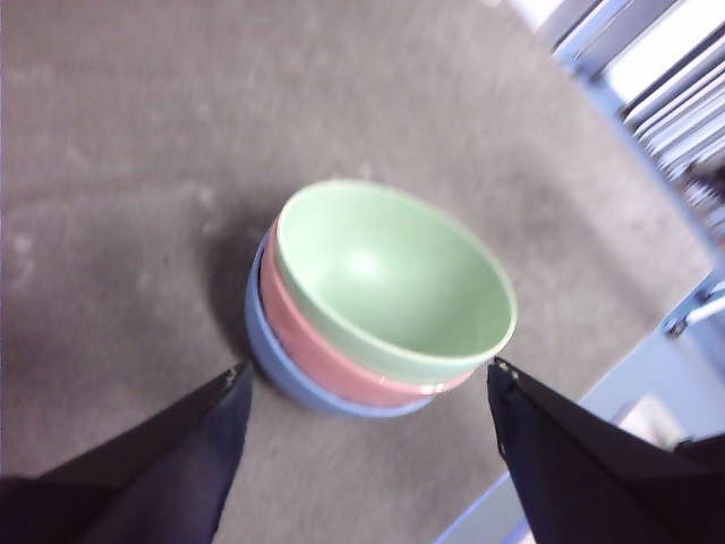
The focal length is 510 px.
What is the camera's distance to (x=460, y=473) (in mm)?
391

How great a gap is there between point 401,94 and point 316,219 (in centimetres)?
33.3

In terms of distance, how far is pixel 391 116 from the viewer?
1.906 feet

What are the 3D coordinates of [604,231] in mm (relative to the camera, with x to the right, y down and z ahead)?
(318, -56, 703)

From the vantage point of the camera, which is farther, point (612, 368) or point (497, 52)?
point (497, 52)

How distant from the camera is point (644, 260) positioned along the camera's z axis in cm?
72.2

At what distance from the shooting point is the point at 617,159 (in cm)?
85.4

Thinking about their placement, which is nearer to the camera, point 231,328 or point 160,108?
point 231,328

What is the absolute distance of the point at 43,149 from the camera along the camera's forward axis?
347 mm

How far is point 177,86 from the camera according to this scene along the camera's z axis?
1.436ft

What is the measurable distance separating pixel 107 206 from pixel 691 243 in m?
0.851

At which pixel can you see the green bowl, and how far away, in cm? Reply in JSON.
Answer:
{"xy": [391, 278], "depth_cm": 38.5}

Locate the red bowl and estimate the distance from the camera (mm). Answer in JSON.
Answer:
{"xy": [297, 341], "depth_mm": 266}

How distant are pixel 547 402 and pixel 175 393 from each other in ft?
0.862

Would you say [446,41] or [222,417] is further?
[446,41]

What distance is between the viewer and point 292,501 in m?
0.318

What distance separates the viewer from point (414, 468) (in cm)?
37.2

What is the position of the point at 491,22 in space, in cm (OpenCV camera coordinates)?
(20.5, -42.8, 88.2)

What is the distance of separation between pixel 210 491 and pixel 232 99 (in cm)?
42.2
